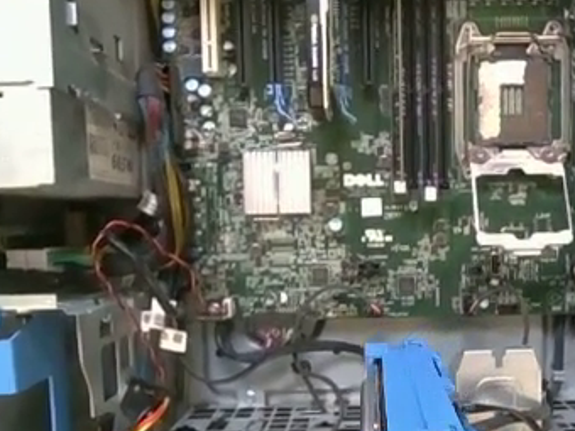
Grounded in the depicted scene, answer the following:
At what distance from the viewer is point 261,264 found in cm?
46.0

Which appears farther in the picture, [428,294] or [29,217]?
[428,294]

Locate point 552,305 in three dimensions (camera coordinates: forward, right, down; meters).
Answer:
(0.442, 0.182, 0.061)

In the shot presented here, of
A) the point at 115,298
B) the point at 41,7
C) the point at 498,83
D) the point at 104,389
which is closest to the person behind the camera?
the point at 41,7

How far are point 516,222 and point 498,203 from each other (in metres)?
0.018

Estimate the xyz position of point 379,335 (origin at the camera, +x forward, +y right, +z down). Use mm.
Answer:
(454, 64, 83)

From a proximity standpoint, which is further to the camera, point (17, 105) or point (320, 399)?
point (320, 399)

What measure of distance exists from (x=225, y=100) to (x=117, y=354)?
185mm

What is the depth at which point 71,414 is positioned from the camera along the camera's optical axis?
0.380 m

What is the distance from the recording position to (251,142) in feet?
1.511

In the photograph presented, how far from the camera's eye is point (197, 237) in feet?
1.520

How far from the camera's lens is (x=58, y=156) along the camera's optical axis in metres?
0.326

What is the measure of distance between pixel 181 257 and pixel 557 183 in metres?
0.251

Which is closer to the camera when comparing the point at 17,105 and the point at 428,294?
the point at 17,105

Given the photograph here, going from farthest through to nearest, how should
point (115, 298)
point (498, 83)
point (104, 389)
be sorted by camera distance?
point (498, 83)
point (115, 298)
point (104, 389)

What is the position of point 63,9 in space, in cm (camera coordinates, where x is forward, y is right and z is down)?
(33.6, -10.3, -9.5)

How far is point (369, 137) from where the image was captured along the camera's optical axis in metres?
0.453

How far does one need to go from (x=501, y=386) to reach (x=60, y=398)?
24.5 cm

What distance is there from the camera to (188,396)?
0.470 metres

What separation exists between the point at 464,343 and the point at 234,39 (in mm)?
257

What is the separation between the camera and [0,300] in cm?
33.0

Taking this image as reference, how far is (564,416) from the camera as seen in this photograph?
40.6 cm

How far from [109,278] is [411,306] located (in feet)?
0.640
